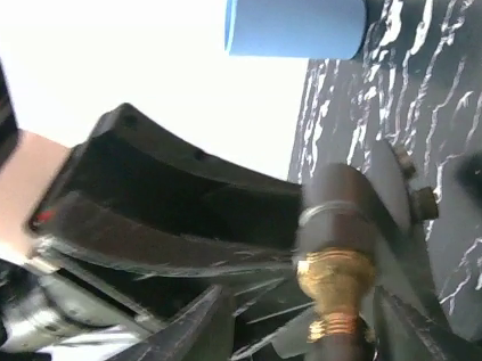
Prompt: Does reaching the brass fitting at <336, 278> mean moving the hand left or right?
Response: right

